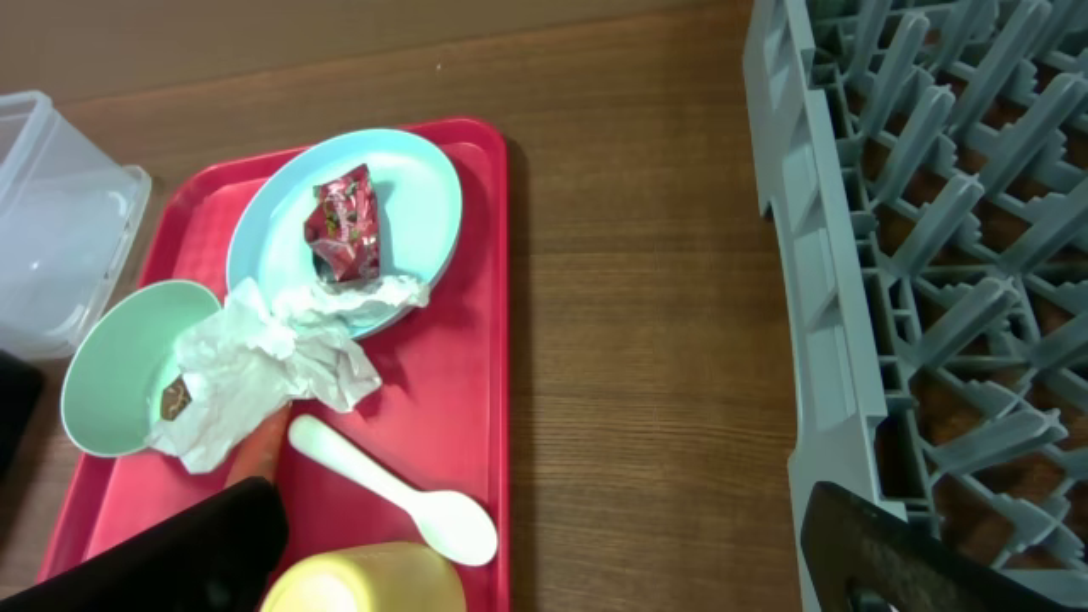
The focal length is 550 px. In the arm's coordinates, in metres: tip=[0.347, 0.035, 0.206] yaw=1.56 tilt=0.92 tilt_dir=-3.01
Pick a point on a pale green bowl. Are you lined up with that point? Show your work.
Pale green bowl: at (123, 368)
Spot straight below the gripper: (619, 560)
Error right in the image ≈ -0.334 m
Error up in the image ≈ 0.121 m
Image right, in the arm's axes = (cos(yaw), sin(yaw)) = (cos(1.56), sin(1.56)) = (0.011, 1.000)
Image up, in the arm's axes = (-sin(yaw), cos(yaw)) = (-1.000, 0.011)
Move = error right × image right + error up × image up = -0.334 × (0.011, 1.000) + 0.121 × (-1.000, 0.011) = (-0.125, -0.333) m
Target = tip + move = (0.347, 0.035) + (-0.125, -0.333) = (0.222, -0.298) m
Distance to move = √((-0.125)² + (-0.333)²) = 0.356 m
Lined up (within 0.02 m)? 0.356 ≥ 0.02, so no
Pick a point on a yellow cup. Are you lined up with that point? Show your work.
Yellow cup: at (395, 577)
Spot straight below the gripper: (619, 560)
Error right in the image ≈ -0.097 m
Error up in the image ≈ -0.008 m
Image right, in the arm's axes = (cos(yaw), sin(yaw)) = (cos(1.56), sin(1.56)) = (0.011, 1.000)
Image up, in the arm's axes = (-sin(yaw), cos(yaw)) = (-1.000, 0.011)
Move = error right × image right + error up × image up = -0.097 × (0.011, 1.000) + (-0.008) × (-1.000, 0.011) = (0.007, -0.097) m
Target = tip + move = (0.347, 0.035) + (0.007, -0.097) = (0.354, -0.062) m
Distance to move = √(0.007² + (-0.097)²) = 0.097 m
Lined up (within 0.02 m)? 0.097 ≥ 0.02, so no
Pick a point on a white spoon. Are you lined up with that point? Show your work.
White spoon: at (451, 519)
Spot straight below the gripper: (619, 560)
Error right in the image ≈ -0.089 m
Error up in the image ≈ 0.021 m
Image right, in the arm's axes = (cos(yaw), sin(yaw)) = (cos(1.56), sin(1.56)) = (0.011, 1.000)
Image up, in the arm's axes = (-sin(yaw), cos(yaw)) = (-1.000, 0.011)
Move = error right × image right + error up × image up = -0.089 × (0.011, 1.000) + 0.021 × (-1.000, 0.011) = (-0.022, -0.089) m
Target = tip + move = (0.347, 0.035) + (-0.022, -0.089) = (0.325, -0.054) m
Distance to move = √((-0.022)² + (-0.089)²) = 0.092 m
Lined up (within 0.02 m)? 0.092 ≥ 0.02, so no
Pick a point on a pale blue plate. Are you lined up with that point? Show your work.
Pale blue plate: at (413, 175)
Spot straight below the gripper: (619, 560)
Error right in the image ≈ -0.138 m
Error up in the image ≈ 0.266 m
Image right, in the arm's axes = (cos(yaw), sin(yaw)) = (cos(1.56), sin(1.56)) = (0.011, 1.000)
Image up, in the arm's axes = (-sin(yaw), cos(yaw)) = (-1.000, 0.011)
Move = error right × image right + error up × image up = -0.138 × (0.011, 1.000) + 0.266 × (-1.000, 0.011) = (-0.268, -0.135) m
Target = tip + move = (0.347, 0.035) + (-0.268, -0.135) = (0.079, -0.100) m
Distance to move = √((-0.268)² + (-0.135)²) = 0.300 m
Lined up (within 0.02 m)? 0.300 ≥ 0.02, so no
